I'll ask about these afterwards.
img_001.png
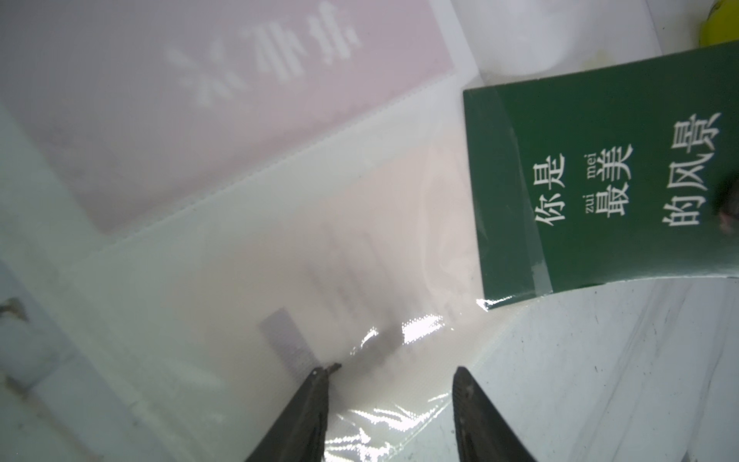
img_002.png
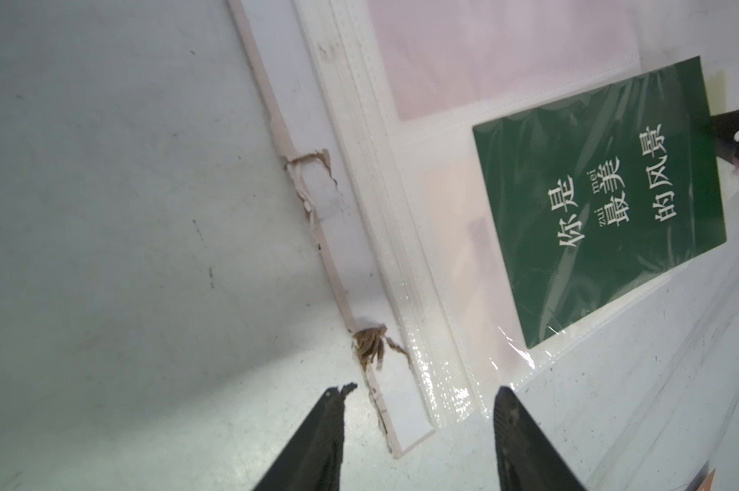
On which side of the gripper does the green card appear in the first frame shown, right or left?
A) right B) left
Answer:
A
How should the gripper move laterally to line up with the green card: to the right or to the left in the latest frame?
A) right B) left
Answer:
A
